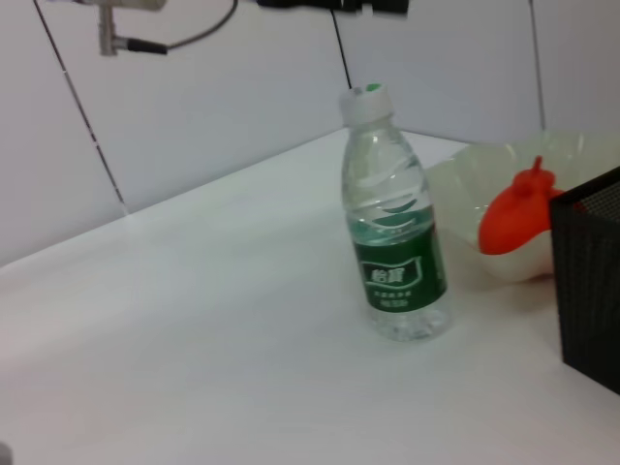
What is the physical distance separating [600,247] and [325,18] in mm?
724

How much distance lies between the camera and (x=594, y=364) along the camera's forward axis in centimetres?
33.9

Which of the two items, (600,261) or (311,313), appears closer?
(600,261)

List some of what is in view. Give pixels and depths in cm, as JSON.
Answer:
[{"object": "orange", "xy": [518, 207], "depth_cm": 44.5}]

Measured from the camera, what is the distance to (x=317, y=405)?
38.9 centimetres

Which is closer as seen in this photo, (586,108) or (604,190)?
(604,190)

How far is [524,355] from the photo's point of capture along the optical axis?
0.38 meters

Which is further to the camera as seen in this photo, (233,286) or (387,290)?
(233,286)

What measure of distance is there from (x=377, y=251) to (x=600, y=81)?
0.32 metres

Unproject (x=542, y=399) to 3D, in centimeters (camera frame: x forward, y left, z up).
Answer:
(34.3, -13.1, -9.6)

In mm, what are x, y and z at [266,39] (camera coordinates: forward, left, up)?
(893, 75, 295)

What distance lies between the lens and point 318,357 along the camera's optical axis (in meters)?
0.43

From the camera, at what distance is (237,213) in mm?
756

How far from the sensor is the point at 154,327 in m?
0.54

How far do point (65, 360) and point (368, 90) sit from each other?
368mm

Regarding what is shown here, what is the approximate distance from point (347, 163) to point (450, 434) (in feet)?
0.58

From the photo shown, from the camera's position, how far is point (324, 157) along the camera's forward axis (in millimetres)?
872

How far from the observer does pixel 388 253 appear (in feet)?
1.28
